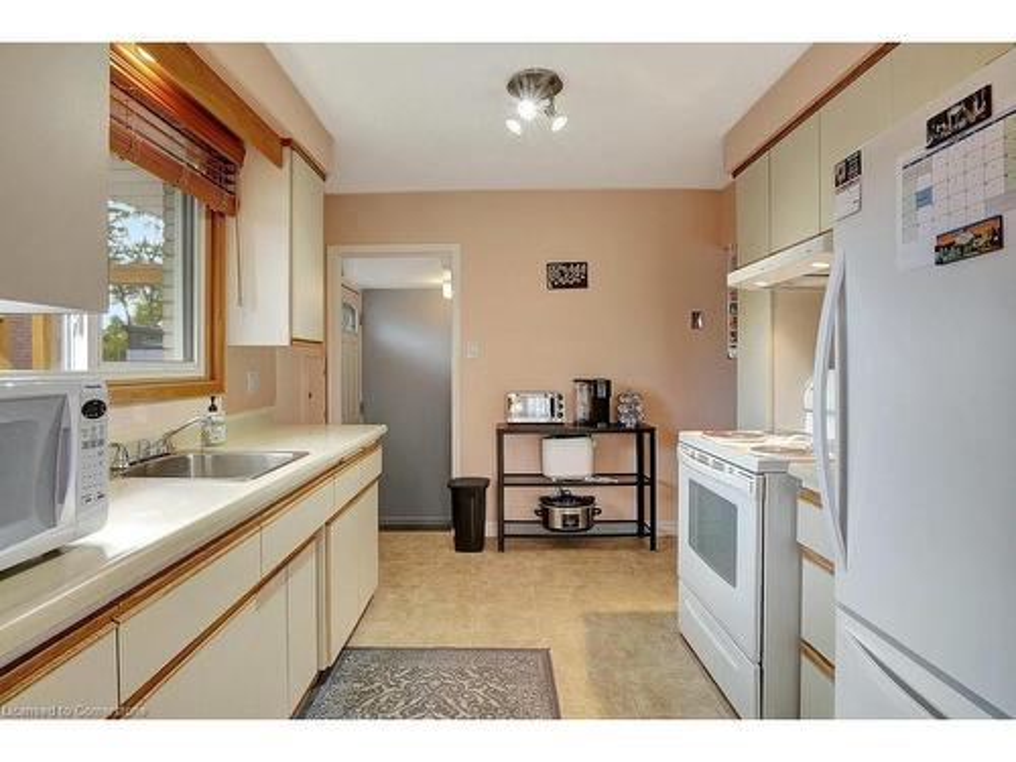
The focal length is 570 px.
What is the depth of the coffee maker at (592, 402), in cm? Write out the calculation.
Edge pixels: (592, 377), (592, 426)
Physical size: about 31.6 cm
Size in the image = 426 - 377 = 49 px
Distance from the camera = focal length * physical size / size in the image = 570 * 31.6 / 49 = 367.6 cm
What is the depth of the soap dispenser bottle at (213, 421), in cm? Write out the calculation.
Edge pixels: (213, 395), (213, 447)
Physical size: about 20.3 cm
Size in the image = 447 - 395 = 52 px
Distance from the camera = focal length * physical size / size in the image = 570 * 20.3 / 52 = 222.5 cm
